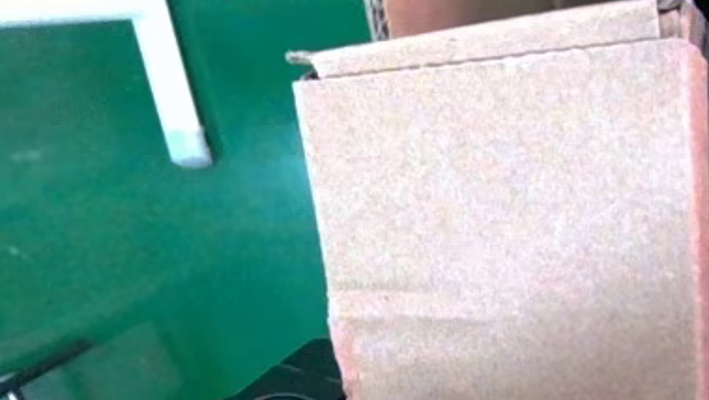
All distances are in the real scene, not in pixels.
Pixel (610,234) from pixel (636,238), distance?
4 millimetres

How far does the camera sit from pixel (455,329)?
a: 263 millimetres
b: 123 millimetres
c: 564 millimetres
b: 123 millimetres

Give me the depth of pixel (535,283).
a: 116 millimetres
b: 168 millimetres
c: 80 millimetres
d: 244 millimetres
a: 116 millimetres

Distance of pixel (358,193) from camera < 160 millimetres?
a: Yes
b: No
a: Yes

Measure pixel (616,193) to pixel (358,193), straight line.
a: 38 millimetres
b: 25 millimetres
a: 38 millimetres

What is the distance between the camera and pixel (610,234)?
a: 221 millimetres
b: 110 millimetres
b: 110 millimetres

